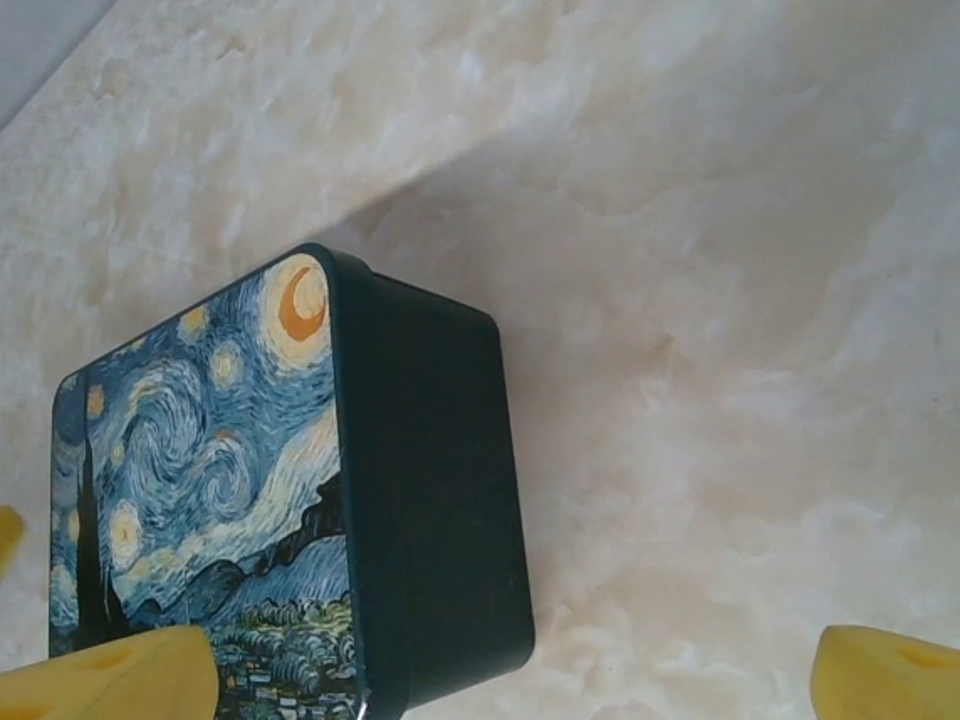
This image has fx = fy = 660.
how far left or right do the fingers have to go to be in line with the box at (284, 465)
[A] left 61 mm
[B] right 61 mm
-> A
Ignoring left-right and up-down, how far ahead of the fingers along the gripper's axis is the box?
[A] 84 mm
[B] 146 mm
-> A
